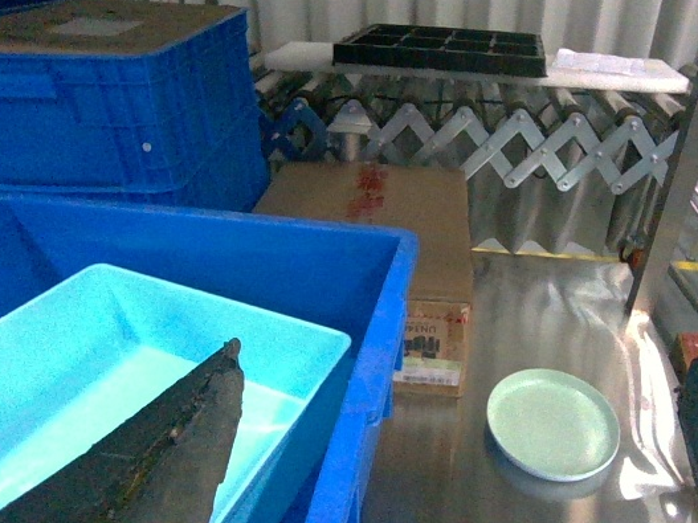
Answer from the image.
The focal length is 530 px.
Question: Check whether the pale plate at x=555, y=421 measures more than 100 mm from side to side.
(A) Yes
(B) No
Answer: (A)

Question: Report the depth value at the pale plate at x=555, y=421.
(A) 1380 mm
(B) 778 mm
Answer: (B)

